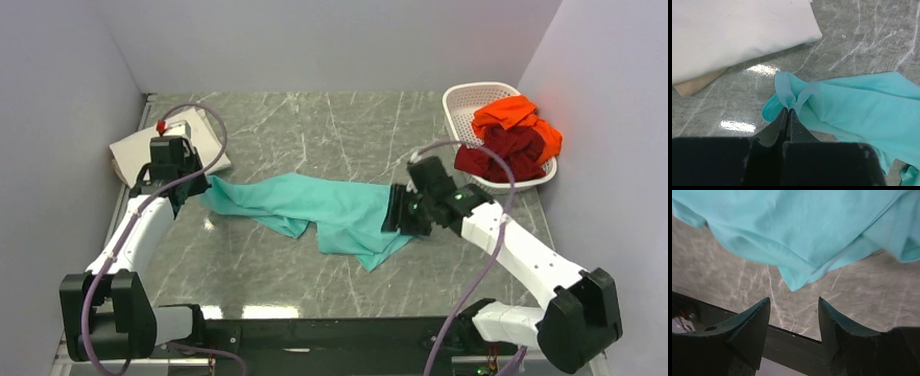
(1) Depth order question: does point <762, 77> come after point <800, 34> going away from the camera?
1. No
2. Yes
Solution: 2. Yes
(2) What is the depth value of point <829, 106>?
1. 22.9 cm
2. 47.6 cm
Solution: 1. 22.9 cm
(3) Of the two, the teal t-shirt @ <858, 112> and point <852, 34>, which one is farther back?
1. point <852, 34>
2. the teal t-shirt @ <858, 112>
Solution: 1. point <852, 34>
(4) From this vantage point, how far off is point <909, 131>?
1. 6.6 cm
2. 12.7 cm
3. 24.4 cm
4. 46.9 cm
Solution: 3. 24.4 cm
